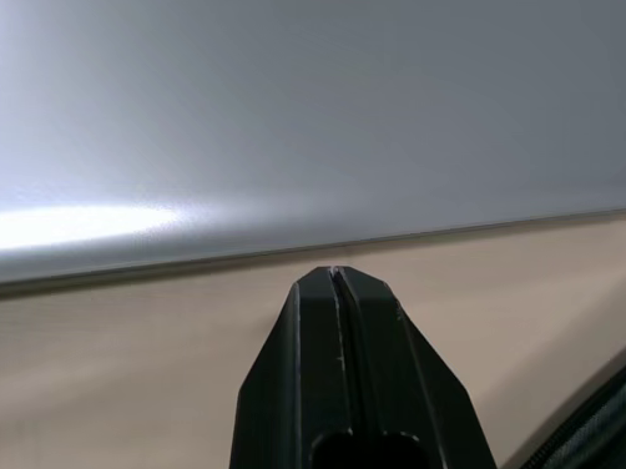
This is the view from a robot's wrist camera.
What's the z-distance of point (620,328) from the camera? Somewhere near 16.8 centimeters.
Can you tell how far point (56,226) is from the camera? Depth: 10.2 centimeters.
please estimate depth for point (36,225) 10.1 centimeters, roughly.
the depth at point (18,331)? It's 10.0 centimeters away.
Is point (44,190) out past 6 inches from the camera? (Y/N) N
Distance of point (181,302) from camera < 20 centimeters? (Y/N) Y
